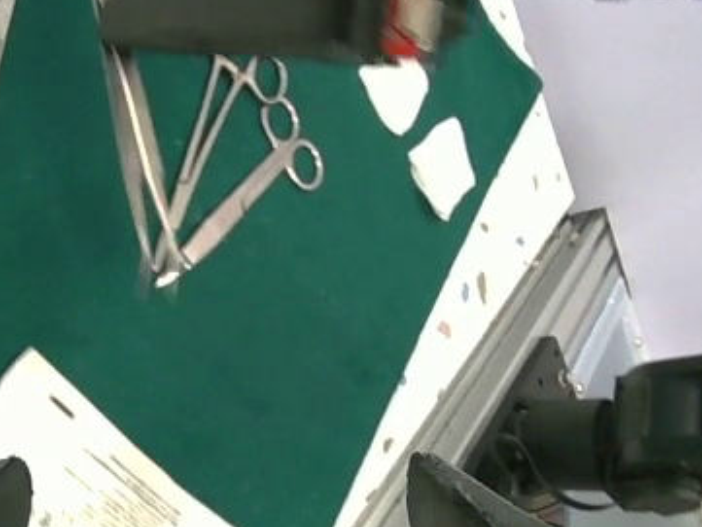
| nearer of the point at (364, 142) and the point at (590, 152) | The point at (364, 142). |
| farther item, the point at (687, 144) vs the point at (701, 467) | The point at (687, 144). |
| which farther the point at (638, 187) or the point at (491, 152) | The point at (638, 187). |
| camera-to-point at (551, 104) distance | 73.0 centimetres. |
| the point at (551, 104) → the point at (638, 187) length | 11.2 centimetres. |
| the point at (701, 467) to the point at (687, 144) dist | 35.5 centimetres. |
